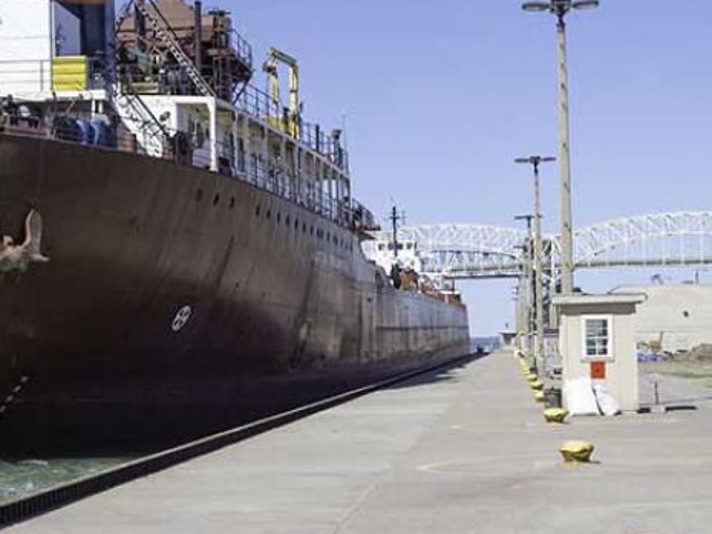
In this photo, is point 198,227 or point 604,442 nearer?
point 604,442

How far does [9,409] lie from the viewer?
25454 millimetres

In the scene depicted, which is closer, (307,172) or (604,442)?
(604,442)

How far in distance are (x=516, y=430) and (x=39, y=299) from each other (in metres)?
9.28

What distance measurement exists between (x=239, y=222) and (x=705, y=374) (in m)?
43.1

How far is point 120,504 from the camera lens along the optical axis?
16.2 metres

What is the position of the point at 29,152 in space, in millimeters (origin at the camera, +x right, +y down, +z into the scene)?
(-5163, -1817, 23791)

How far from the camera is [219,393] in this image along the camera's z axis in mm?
32895

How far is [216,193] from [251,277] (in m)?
3.81

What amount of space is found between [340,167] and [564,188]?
15.4 metres

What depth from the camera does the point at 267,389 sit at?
122 ft

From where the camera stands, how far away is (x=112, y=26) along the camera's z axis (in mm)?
34794

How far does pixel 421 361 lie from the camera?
3005 inches

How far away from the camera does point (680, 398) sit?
1589 inches

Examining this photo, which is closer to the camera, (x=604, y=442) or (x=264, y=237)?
(x=604, y=442)

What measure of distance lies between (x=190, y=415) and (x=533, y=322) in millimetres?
44516

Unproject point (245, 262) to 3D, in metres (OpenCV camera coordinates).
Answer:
(-2.38, -0.10, 32.49)

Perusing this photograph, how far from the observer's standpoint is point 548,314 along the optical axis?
73.0 meters

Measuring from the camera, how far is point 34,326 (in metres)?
24.4

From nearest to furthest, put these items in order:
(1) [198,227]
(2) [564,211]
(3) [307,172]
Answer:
(1) [198,227]
(2) [564,211]
(3) [307,172]

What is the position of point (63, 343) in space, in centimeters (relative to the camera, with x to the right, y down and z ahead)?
(-491, 128, 2520)

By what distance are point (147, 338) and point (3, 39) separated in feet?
25.0

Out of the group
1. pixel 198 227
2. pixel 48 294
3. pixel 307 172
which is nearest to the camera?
pixel 48 294
